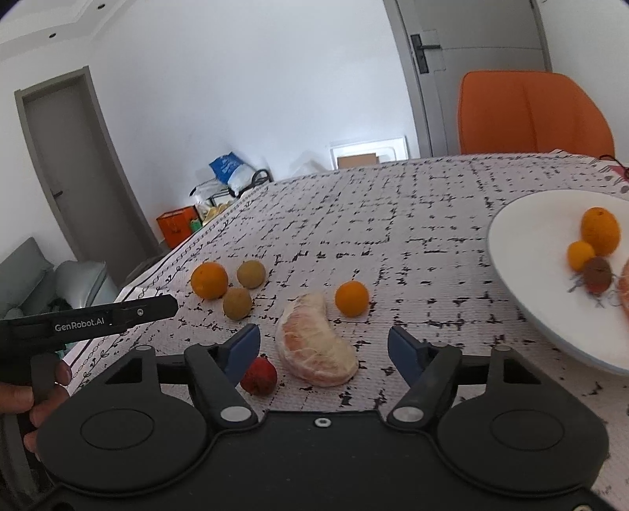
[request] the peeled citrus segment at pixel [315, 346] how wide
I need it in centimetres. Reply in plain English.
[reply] Width-wise, the peeled citrus segment at pixel [315, 346] comes in at 4.0cm.
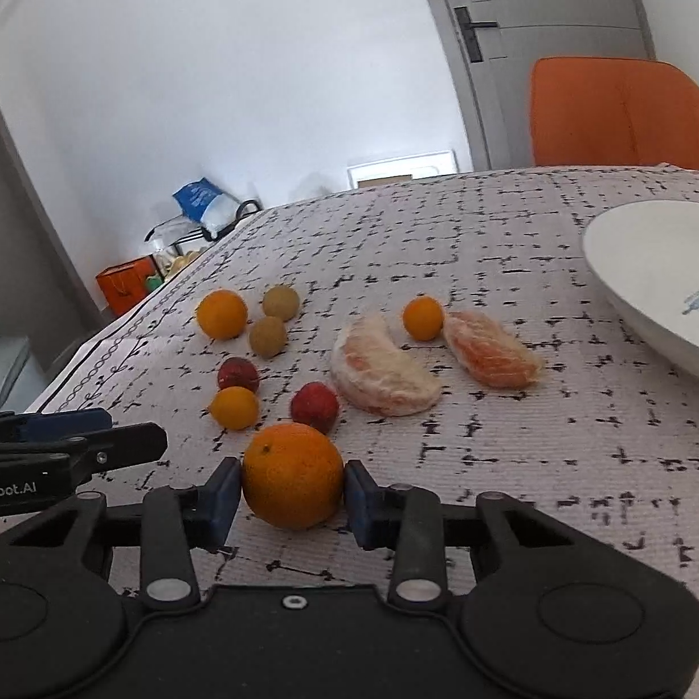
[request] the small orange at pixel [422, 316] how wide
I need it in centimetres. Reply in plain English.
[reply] Width-wise, the small orange at pixel [422, 316] comes in at 2.6cm.
